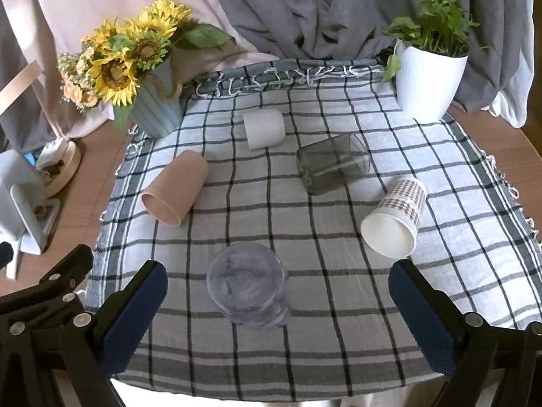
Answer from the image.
Seen from the camera, does reaching the white cup at <264, 128> from its left put the hand between the patterned paper cup at <396, 218> and the white cup at <264, 128>?
no
Scanning this image left to right, as in English, would you reach the patterned paper cup at <396, 218> before or after the centre?
after
Of the two upright gridlines in a rule-of-thirds overlay, which one, right or left, is closer to the pink cup at <174, 192>?
left
With focus locked on the patterned paper cup at <396, 218>, does the white cup at <264, 128> sit behind the focus or in front of the focus?
behind the focus
Project the centers of the pink cup at <174, 192> and the white cup at <264, 128> onto the image's horizontal axis. Which end of the resulting interval, right or left, comes from the pink cup at <174, 192>?
left
